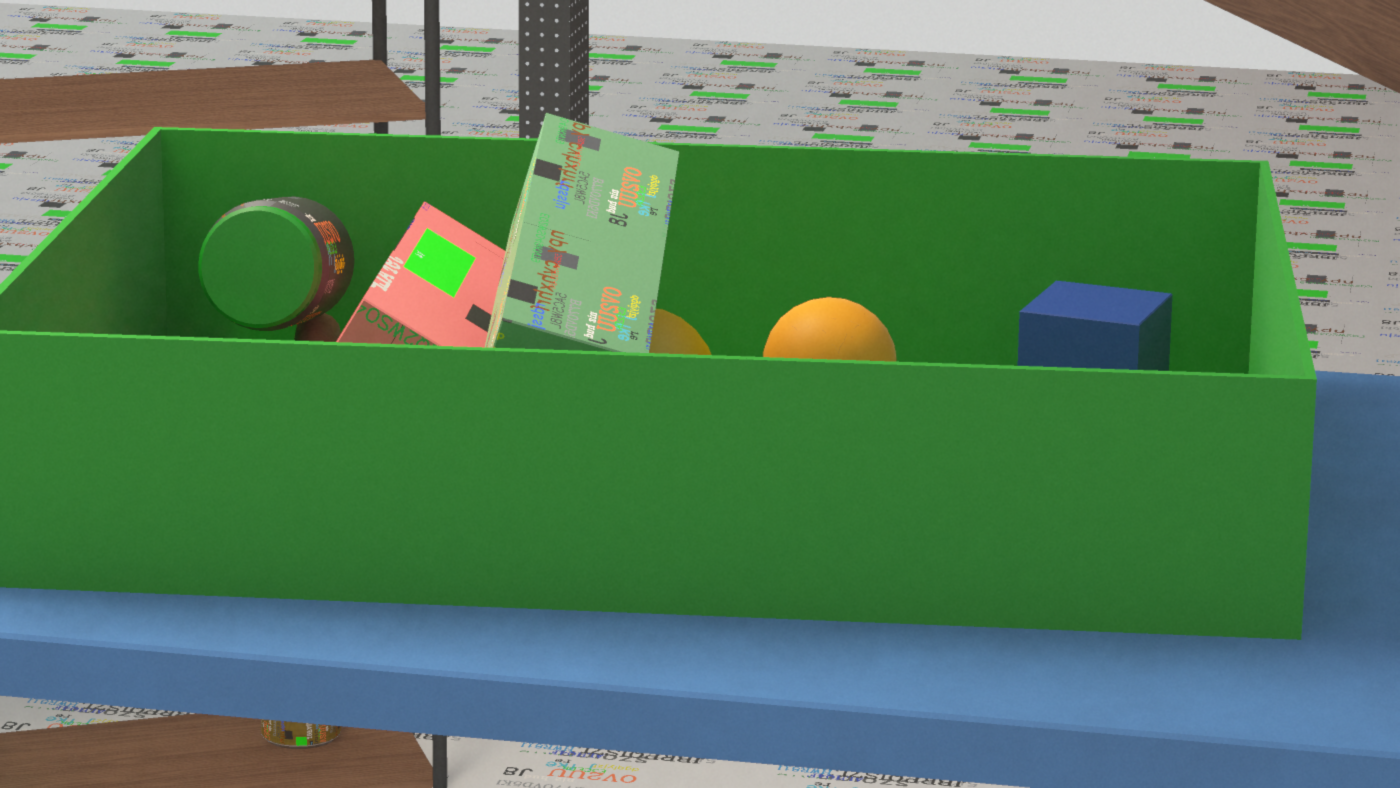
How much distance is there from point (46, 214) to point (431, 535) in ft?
12.553

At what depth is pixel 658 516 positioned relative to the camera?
1.708 meters

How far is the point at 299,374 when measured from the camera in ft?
5.588

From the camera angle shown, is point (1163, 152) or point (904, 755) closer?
point (904, 755)

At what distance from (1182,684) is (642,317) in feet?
1.023

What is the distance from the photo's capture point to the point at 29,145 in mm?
5842

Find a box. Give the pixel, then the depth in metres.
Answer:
(585, 243), 1.818 metres

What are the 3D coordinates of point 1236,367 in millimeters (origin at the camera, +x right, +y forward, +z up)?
(289, 2074, 14)

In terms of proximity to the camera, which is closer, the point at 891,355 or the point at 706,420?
the point at 706,420

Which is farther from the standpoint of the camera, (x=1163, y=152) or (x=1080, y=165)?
(x=1163, y=152)

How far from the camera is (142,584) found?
5.707 ft

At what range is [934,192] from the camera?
2060mm

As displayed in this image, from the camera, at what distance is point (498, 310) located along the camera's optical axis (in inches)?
71.15

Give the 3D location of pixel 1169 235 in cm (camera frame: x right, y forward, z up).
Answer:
(25.0, 205.6, 8.5)

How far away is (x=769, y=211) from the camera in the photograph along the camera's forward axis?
207.1 cm

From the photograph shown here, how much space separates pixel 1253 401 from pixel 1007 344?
0.420 meters

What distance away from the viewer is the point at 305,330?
2.050m

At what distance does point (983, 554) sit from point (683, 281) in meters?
0.430
